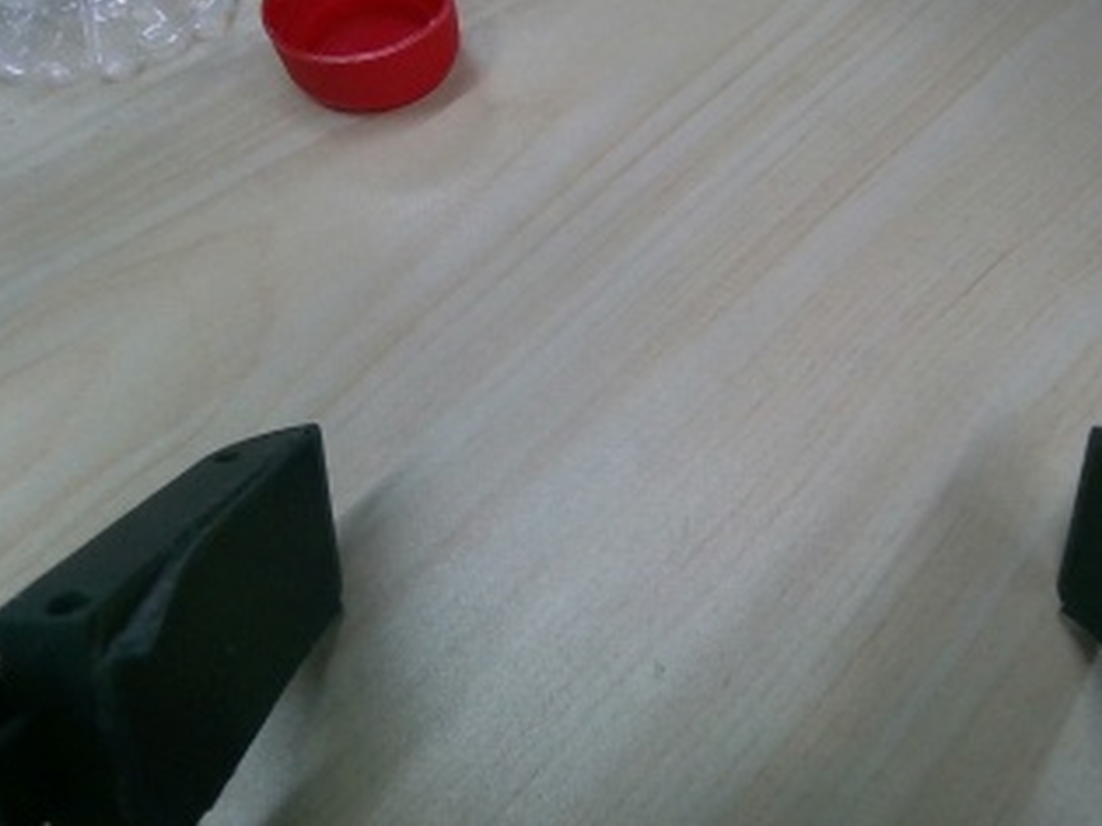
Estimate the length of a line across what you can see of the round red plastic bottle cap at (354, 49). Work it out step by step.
Physical size ≈ 2.9 cm
Edge pixels: (278, 49), (456, 49)
Size in pixels = 456 - 278 = 178 px
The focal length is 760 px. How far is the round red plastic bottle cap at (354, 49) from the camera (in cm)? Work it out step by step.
Distance from the camera = focal length × physical size / size in pixels = 760 × 2.9 / 178 = 12.4 cm
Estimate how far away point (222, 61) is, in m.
0.14
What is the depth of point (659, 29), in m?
0.14
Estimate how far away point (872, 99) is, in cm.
13.6
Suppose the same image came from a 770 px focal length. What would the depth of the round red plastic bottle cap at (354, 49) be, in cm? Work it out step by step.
Distance from the camera = focal length × physical size / size in pixels = 770 × 2.9 / 178 = 12.5 cm
